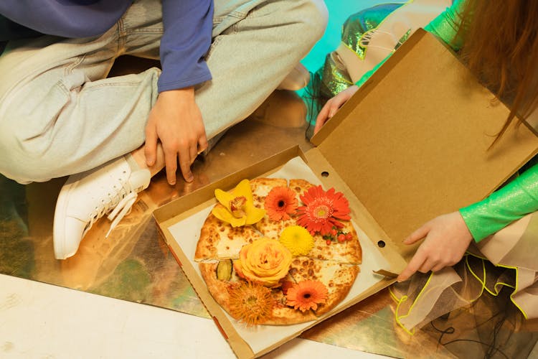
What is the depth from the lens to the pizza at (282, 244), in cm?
95.9
